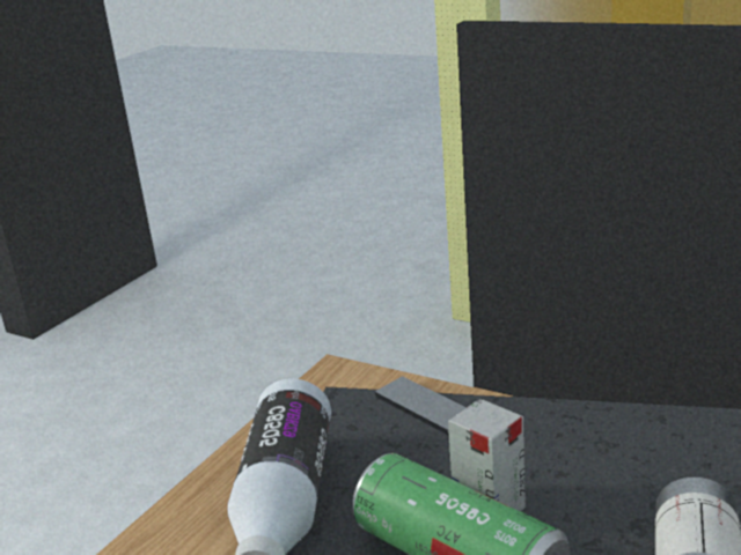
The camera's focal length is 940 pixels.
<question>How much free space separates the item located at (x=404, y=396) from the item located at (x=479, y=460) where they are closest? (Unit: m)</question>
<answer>0.053</answer>
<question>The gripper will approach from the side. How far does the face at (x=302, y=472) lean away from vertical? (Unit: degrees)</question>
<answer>40</answer>
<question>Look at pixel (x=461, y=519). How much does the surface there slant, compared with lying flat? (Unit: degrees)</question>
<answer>27</answer>
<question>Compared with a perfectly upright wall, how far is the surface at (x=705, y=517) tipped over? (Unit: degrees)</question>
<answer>84</answer>
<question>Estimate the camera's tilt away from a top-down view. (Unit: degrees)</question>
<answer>65</answer>
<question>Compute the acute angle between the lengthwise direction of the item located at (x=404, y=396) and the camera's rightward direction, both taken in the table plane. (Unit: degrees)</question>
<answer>48</answer>
